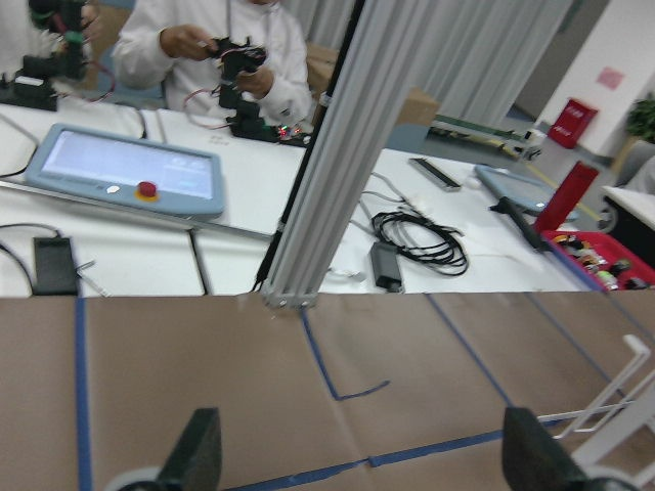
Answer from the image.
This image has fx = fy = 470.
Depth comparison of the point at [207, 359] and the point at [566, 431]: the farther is the point at [566, 431].
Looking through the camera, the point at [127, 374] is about 454 mm away.
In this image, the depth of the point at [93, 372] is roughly 442 mm.
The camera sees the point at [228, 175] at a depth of 972 mm.
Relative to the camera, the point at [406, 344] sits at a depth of 635 mm.
